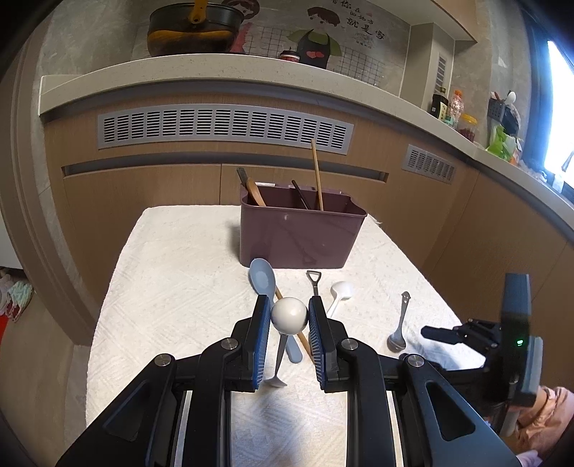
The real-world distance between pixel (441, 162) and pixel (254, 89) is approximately 62 centimeters.
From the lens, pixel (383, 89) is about 90 centimeters away.
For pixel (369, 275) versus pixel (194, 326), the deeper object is pixel (369, 275).
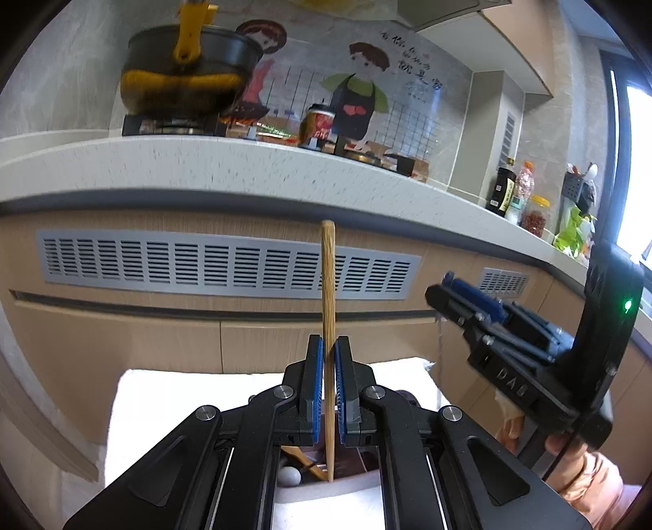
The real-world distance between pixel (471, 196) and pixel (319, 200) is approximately 91 centimeters.
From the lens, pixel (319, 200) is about 26 centimeters away.
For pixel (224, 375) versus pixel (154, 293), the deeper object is pixel (224, 375).
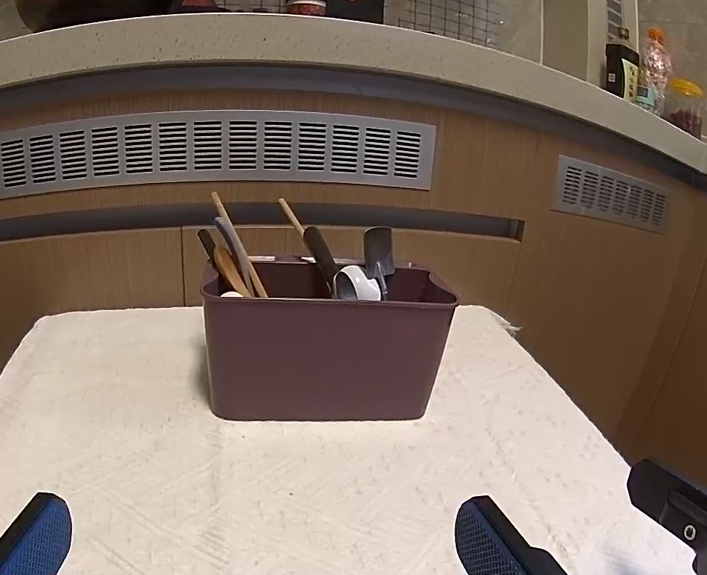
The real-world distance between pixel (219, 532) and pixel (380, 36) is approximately 48 centimeters.
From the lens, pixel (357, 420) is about 36 centimeters away.
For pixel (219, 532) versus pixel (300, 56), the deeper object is pixel (300, 56).
